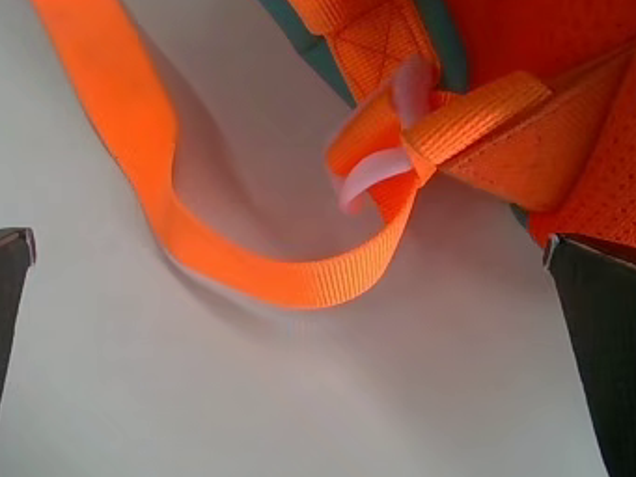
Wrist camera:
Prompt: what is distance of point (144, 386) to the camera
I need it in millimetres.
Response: Approximately 176 millimetres.

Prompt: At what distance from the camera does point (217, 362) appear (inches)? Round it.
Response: Approximately 7 inches.

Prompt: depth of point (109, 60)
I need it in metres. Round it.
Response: Approximately 0.21 metres.

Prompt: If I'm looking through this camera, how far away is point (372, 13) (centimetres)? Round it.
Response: Approximately 18 centimetres.

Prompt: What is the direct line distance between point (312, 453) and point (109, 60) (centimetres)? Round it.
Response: Approximately 13 centimetres.

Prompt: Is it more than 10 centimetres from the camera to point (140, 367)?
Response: Yes.

